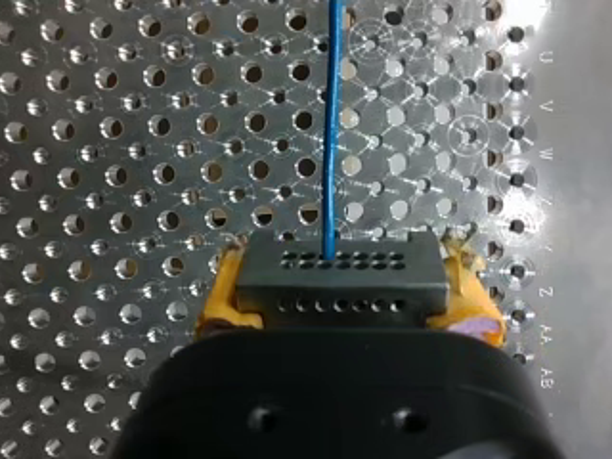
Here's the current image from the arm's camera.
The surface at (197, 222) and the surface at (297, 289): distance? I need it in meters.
0.145 meters.
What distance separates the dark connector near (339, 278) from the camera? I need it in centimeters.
11.5 centimeters.
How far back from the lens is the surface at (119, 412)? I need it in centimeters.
26.2 centimeters.
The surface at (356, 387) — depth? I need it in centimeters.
7.5 centimeters.
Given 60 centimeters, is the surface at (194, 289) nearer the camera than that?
Yes.
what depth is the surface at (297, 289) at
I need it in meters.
0.114 meters.
